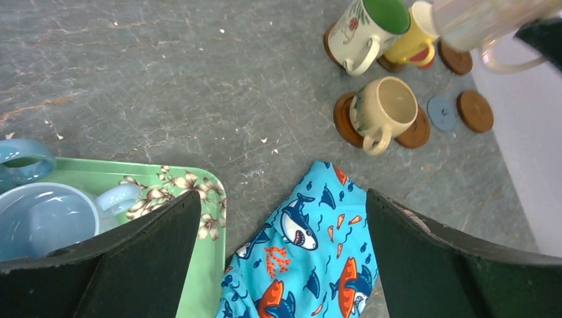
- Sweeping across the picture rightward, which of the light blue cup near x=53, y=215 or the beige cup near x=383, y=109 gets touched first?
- The light blue cup.
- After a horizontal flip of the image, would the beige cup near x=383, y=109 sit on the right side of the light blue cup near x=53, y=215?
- No.
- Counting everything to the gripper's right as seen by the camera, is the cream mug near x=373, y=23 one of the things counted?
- Yes.
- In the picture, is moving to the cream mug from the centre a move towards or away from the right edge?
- Towards.
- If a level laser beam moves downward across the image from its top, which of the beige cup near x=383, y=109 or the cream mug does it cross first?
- The cream mug.
